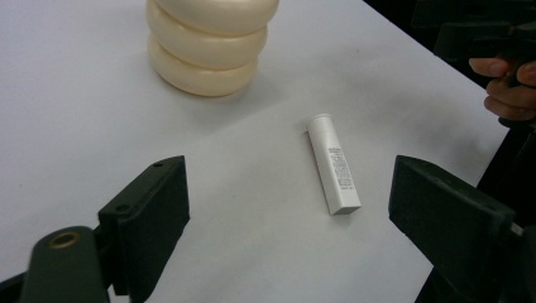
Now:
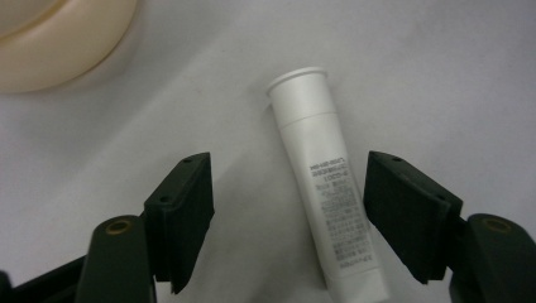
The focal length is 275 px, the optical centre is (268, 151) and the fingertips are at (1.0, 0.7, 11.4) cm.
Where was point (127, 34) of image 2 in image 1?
[239, 89]
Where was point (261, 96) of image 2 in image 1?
[298, 128]
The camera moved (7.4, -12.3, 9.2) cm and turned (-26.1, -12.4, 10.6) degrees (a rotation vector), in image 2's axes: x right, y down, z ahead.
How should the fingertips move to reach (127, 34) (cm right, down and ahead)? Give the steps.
In image 1: (239, 89)
Lens distortion: small
With the camera's turn undone = (239, 89) rotated by (26.1, 12.4, -10.6) degrees = (272, -66)
Disparity in x = 272 - 127 = 145 px
Pixels from centre = 272 - 268 = 4 px
Depth = (focal length * move right - pixels from centre * move ahead) / disparity = (275 * 7.4 - 4 * 9.2) / 145 = (2035 - 36.8) / 145 = 1998.2 / 145 = 13.8 cm
Right of the camera = (x - centre x) * depth / focal length = (127 - 268) * 13.8 / 275 = -7.1 cm
Down from the camera = (y - centre y) * depth / focal length = (34 - 151) * 13.8 / 275 = -5.9 cm
From the fingertips = (right, down, depth) - fingertips = (-7.1, -5.9, 13.8) - (1.0, 0.7, 11.4) = (-8.1, -6.6, 2.4) cm
Between the fingers? no
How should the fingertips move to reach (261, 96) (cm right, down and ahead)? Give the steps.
In image 1: (298, 128)
Lens distortion: small
With the camera's turn undone = (298, 128) rotated by (26.1, 12.4, -10.6) degrees = (353, -32)
Disparity in y = -32 - 96 = -128 px
Pixels from centre = -32 - 151 = -183 px
Depth = (focal length * move down - pixels from centre * move ahead) / disparity = (275 * (-12.3) - (-183) * 9.2) / (-128) = (-3382.5 - (-1683.6)) / (-128) = -1698.9 / (-128) = 13.3 cm
Right of the camera = (x - centre x) * depth / focal length = (261 - 268) * 13.3 / 275 = -0.3 cm
Down from the camera = (y - centre y) * depth / focal length = (96 - 151) * 13.3 / 275 = -2.7 cm
From the fingertips = (right, down, depth) - fingertips = (-0.3, -2.7, 13.3) - (1.0, 0.7, 11.4) = (-1.3, -3.4, 1.9) cm
Between the fingers? no
